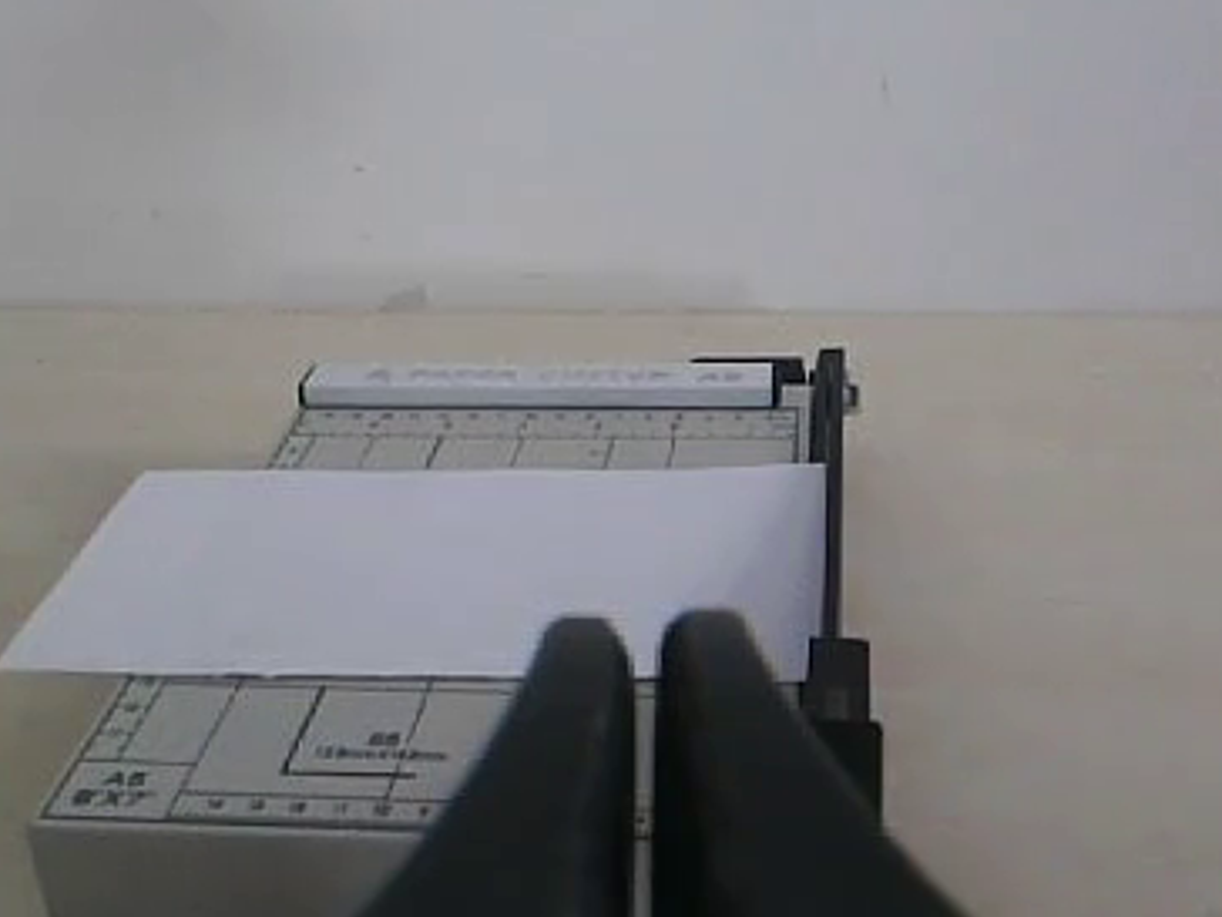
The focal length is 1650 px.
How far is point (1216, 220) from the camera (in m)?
0.661
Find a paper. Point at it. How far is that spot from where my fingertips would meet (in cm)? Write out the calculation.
Where the fingertips would meet: at (643, 727), depth ≈ 12.0 cm
Paper: at (360, 576), depth ≈ 47.2 cm
Forward = object depth - fingertip depth = 47.2 - 12.0 = 35.2 cm
Right of the fingertips ≈ -8.2 cm
Down from the fingertips ≈ 5.0 cm
Straight-line distance = sqrt(forward^2 + right^2 + down^2) = sqrt(35.2^2 + (-8.2)^2 + 5.0^2) = 36.5 cm
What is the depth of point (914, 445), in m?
0.596
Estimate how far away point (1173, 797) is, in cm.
42.5
